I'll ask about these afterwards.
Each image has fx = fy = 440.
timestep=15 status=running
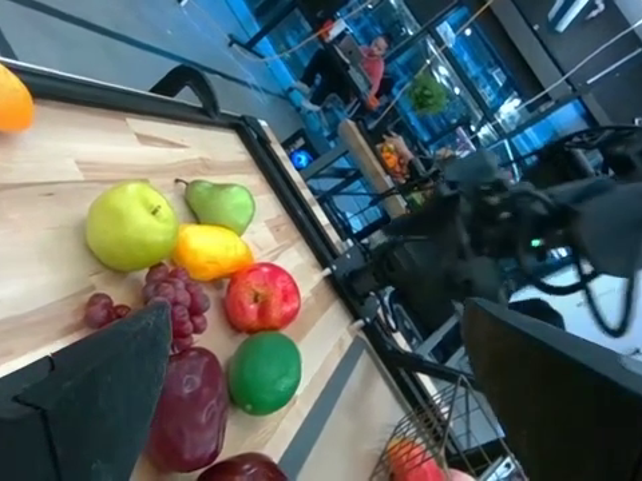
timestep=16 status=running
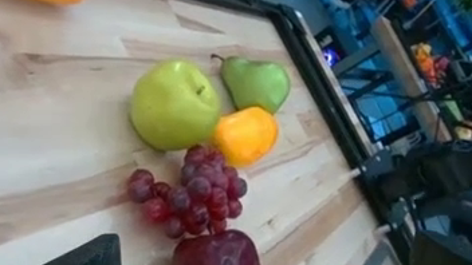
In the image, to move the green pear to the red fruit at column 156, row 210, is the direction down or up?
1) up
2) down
2
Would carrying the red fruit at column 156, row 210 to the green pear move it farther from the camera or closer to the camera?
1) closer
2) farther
2
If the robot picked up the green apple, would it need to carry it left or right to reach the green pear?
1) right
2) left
1
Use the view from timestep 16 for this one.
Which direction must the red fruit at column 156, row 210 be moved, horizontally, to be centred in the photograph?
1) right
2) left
1
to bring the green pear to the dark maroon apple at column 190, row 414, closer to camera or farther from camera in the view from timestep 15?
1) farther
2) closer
2
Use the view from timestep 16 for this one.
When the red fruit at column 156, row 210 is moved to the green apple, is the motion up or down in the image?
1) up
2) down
1
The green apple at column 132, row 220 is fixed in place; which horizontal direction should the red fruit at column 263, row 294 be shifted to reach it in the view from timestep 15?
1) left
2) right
1
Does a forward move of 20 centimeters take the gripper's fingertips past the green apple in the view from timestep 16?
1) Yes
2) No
2
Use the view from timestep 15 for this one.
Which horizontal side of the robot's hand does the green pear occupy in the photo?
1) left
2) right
1
